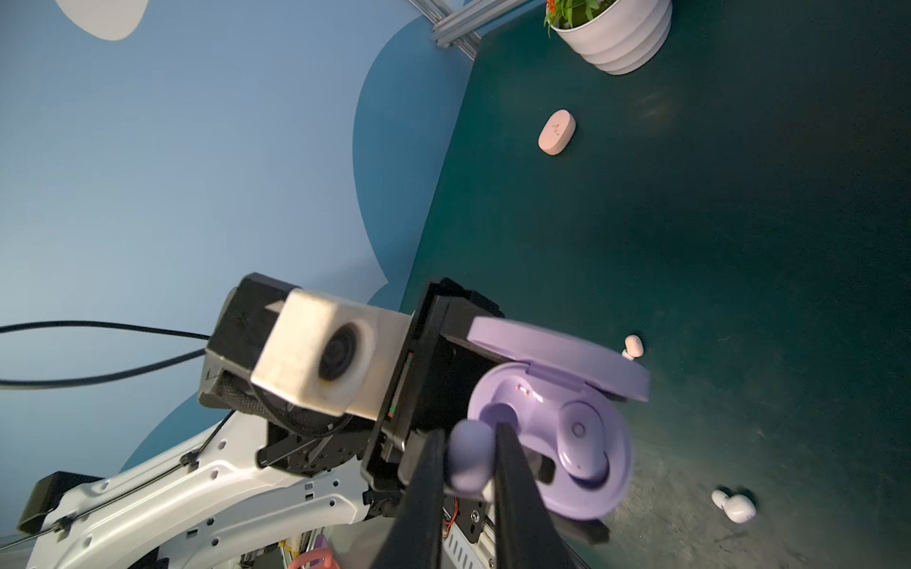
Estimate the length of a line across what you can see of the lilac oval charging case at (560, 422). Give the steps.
Physical span: about 5.5 cm
Endpoints: (469, 403), (629, 438)
Apparent span = sqrt((629 - 469)^2 + (438 - 403)^2) = 164 px
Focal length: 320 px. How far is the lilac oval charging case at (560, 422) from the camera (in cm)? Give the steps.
Distance from the camera = focal length * physical span / apparent span = 320 * 5.5 / 164 = 10.7 cm
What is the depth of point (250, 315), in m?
0.11
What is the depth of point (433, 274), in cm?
65.1
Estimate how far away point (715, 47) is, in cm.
35.9
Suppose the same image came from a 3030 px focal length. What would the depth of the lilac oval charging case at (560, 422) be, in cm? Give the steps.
Distance from the camera = focal length * physical span / apparent span = 3030 * 5.5 / 164 = 101.6 cm
